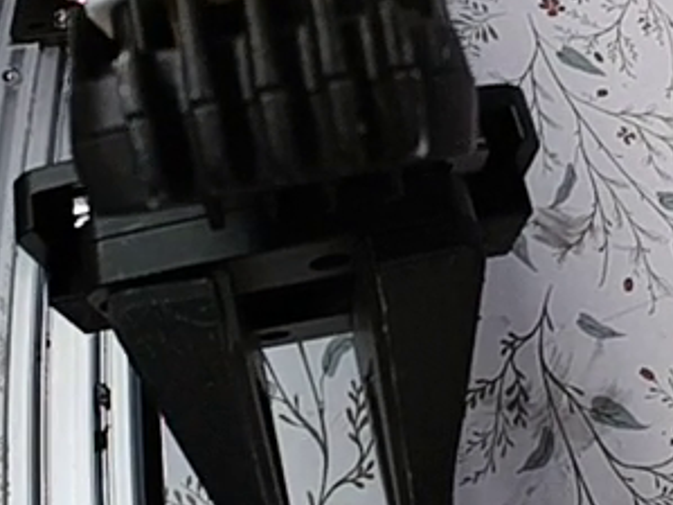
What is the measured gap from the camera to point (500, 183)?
15.1 cm

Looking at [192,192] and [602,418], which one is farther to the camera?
[602,418]

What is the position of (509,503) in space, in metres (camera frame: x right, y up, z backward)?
(0.078, -0.110, -0.322)

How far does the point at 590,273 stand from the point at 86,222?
303 mm

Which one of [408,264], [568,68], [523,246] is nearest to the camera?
[408,264]

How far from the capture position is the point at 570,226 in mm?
396

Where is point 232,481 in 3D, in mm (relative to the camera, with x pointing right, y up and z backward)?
(-18, -40, -129)

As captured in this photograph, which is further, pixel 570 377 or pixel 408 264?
pixel 570 377

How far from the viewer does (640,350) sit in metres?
0.364

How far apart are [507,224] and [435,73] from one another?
9.7cm

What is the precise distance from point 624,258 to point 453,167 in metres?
0.276

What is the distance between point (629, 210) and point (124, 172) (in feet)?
1.270

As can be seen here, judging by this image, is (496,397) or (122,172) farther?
(496,397)

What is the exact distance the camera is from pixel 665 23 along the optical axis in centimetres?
48.7

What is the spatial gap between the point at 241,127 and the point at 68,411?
0.979 feet

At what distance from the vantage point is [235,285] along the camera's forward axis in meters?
0.139

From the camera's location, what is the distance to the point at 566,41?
46.5cm

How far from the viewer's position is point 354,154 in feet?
0.212

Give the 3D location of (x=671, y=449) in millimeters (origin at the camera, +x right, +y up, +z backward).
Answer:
(164, -92, -339)

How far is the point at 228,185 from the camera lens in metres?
0.063

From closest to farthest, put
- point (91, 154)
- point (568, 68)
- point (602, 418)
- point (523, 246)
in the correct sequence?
point (91, 154), point (602, 418), point (523, 246), point (568, 68)

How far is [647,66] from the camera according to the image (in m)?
0.462

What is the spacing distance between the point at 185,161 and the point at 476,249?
0.077 metres
